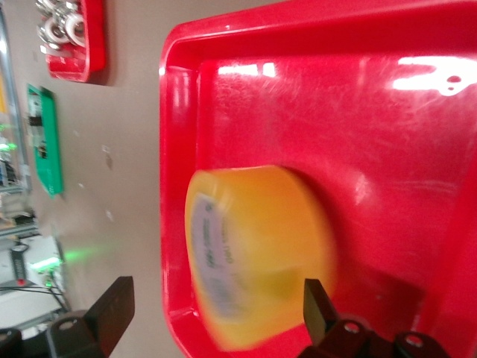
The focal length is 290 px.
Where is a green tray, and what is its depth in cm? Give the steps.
Position in the image: (52, 179)
Edges: (40, 89), (51, 196)
Size in the image = sqrt((51 - 40)^2 + (196 - 89)^2) = 108 px
Actual size ≈ 33.7 cm
Distance from the camera = focal length * actual size / size in the image = 290 * 33.7 / 108 = 90.5 cm
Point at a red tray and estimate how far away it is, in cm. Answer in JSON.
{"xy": [350, 93], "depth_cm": 16.2}
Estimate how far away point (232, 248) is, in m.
0.153
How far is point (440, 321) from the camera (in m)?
0.133
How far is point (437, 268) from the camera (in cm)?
14.1
